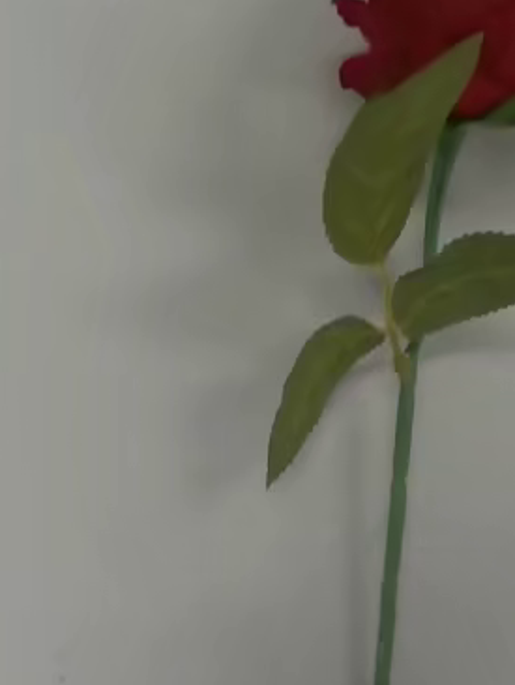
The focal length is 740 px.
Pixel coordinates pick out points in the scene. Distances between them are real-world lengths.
Q1. What distance is there between the spot at (315, 622) and the spot at (362, 466)? A rough figure will do.
A1. Approximately 5 cm.

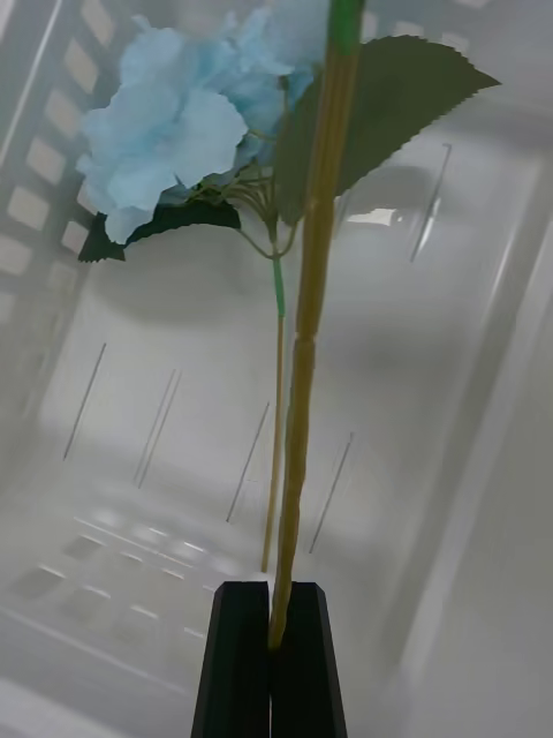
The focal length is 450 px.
Q2. What distance is there between the spot at (429, 518) and the spot at (159, 140)? A rough figure will do.
A2. Approximately 23 cm.

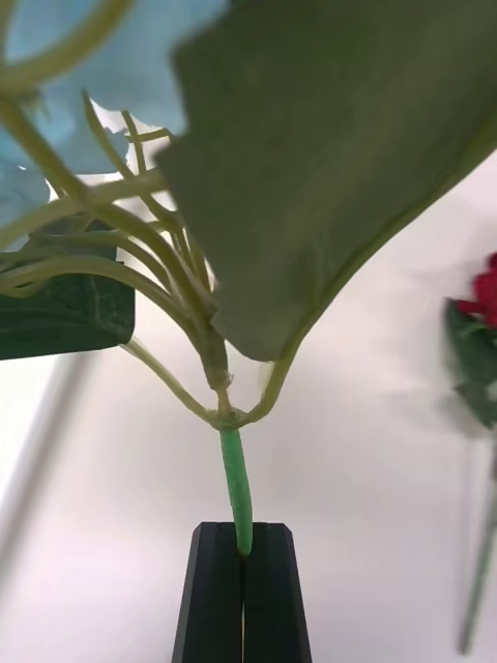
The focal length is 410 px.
Q3. What distance is there between the spot at (158, 529) and the spot at (480, 582)? A rough figure will do.
A3. Approximately 26 cm.

